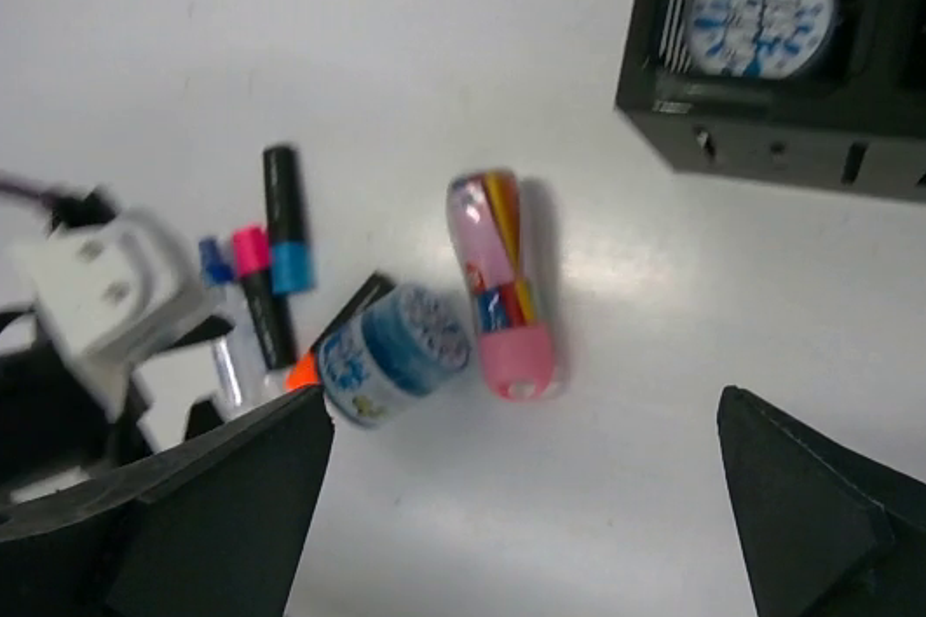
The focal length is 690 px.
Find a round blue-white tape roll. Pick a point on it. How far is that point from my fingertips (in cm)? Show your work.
Where the fingertips would meet: at (522, 401), depth ≈ 14.9 cm
Round blue-white tape roll: at (761, 18), depth ≈ 28.6 cm
Forward = object depth - fingertip depth = 28.6 - 14.9 = 13.7 cm
Right of the fingertips ≈ 9.5 cm
Down from the fingertips ≈ -14.4 cm
Distance = √(forward² + right² + down²) = √(13.7² + 9.5² + (-14.4)²) = 22.0 cm
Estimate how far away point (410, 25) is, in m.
0.458
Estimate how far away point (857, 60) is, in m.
0.241
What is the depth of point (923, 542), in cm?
6.9
